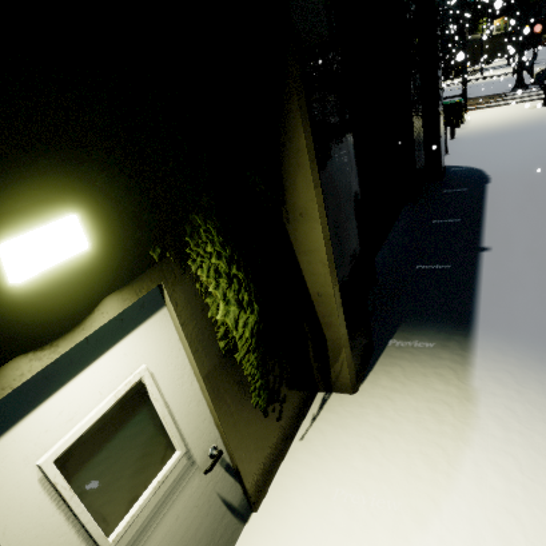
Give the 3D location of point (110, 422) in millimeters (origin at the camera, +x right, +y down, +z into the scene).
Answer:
(-950, 895, 2560)

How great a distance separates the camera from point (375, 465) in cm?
391

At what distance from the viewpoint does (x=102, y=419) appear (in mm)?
2514

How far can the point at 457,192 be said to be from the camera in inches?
455

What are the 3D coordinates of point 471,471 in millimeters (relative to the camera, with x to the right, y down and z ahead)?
(1833, 1830, 3552)

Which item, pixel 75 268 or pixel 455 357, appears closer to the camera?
pixel 75 268

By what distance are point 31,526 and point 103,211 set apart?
1651 mm

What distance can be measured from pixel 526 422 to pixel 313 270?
8.79ft

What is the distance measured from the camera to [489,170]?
12952 mm

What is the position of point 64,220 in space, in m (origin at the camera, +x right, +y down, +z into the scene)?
(-0.94, -0.22, 2.14)

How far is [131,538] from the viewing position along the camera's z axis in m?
2.59

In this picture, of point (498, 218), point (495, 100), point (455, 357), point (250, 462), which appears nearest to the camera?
point (250, 462)

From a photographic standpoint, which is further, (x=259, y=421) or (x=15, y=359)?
(x=259, y=421)

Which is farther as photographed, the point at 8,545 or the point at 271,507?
the point at 271,507

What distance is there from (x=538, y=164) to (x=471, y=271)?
7469 mm

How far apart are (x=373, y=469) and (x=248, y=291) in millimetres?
2130

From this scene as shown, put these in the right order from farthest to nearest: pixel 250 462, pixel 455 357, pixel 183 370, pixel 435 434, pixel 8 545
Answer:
pixel 455 357
pixel 435 434
pixel 250 462
pixel 183 370
pixel 8 545

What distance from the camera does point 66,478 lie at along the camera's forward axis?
2.29 m

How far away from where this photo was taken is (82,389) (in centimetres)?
240

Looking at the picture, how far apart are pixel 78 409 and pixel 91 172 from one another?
4.15ft

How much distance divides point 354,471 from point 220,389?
5.41ft

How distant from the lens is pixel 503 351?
4.99 m

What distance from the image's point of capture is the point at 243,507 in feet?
12.1
